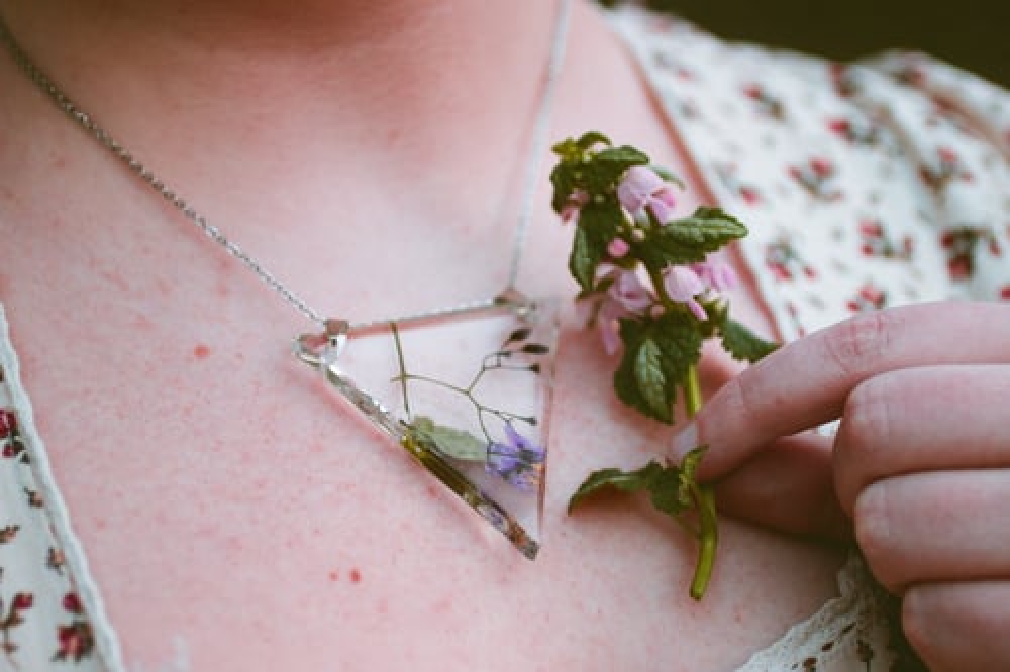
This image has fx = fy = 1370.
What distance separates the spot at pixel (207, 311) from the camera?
257 millimetres.
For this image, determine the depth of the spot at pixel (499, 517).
239 millimetres.
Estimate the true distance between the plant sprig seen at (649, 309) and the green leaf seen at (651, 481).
32 millimetres.
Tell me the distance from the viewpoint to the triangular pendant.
249 millimetres.
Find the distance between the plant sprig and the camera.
250 millimetres.
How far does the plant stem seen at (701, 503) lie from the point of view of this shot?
240 millimetres.
